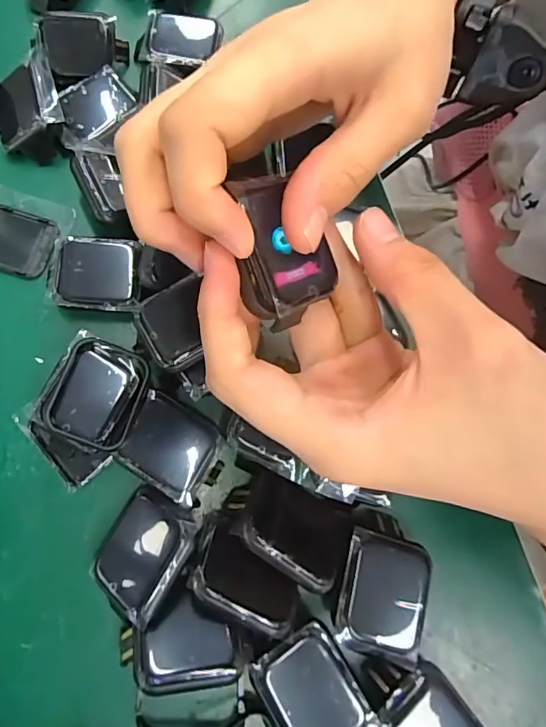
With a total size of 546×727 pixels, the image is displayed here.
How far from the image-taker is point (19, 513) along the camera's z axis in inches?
8.50

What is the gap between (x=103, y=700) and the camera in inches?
8.68

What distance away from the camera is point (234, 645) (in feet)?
0.70

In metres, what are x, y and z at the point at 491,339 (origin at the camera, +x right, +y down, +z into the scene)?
(0.057, -0.010, 0.148)

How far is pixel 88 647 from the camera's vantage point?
218mm

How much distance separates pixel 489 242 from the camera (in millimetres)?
368

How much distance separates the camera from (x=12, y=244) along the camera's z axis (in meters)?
0.22

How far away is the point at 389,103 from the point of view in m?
0.14

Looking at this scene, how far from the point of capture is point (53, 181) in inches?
9.09

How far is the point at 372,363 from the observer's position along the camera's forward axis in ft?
0.59

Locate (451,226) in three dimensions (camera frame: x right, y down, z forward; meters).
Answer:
(0.126, -0.110, 0.379)
